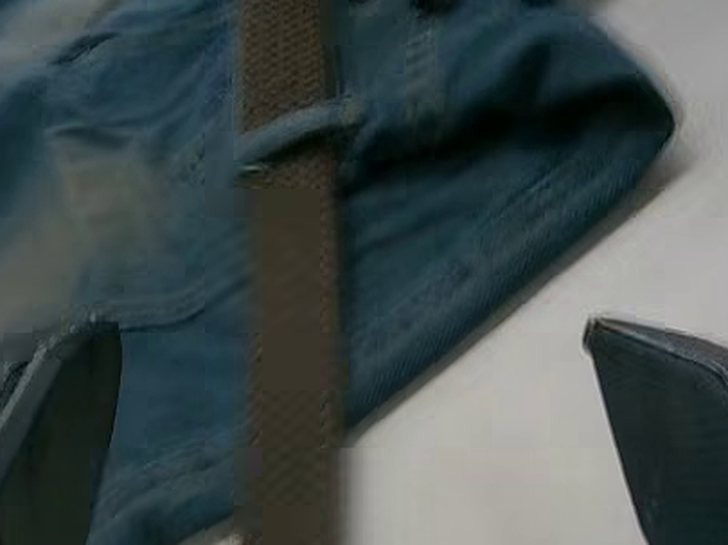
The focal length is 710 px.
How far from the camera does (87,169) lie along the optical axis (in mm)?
321

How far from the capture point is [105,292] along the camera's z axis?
27.0 centimetres

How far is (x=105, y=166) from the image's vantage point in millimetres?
318

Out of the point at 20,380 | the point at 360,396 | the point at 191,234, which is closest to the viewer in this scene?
the point at 20,380

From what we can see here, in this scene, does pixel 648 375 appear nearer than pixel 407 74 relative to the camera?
Yes

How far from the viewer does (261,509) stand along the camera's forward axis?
0.176 m

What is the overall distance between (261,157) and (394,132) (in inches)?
1.85

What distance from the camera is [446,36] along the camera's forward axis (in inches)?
8.79

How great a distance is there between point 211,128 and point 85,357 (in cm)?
23.4

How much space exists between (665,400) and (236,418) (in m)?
0.137

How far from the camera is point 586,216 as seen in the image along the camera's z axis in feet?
0.612

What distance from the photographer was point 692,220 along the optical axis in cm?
17.7

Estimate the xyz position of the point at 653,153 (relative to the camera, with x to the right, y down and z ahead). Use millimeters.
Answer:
(73, -30, 187)

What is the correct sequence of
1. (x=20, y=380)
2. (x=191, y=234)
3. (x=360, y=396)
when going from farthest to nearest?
(x=191, y=234) > (x=360, y=396) > (x=20, y=380)

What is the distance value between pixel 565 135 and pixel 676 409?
0.130 m

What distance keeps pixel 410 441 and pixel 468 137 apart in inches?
3.54

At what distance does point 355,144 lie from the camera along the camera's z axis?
0.225 meters

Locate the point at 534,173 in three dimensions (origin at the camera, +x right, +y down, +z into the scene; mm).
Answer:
(46, -27, 199)

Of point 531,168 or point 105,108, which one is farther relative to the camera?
point 105,108

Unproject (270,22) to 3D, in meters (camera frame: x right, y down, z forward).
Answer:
(-0.035, -0.091, 0.261)

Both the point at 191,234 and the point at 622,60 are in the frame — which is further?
the point at 191,234

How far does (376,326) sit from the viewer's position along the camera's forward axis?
19.3cm

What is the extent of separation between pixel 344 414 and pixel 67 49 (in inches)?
12.19
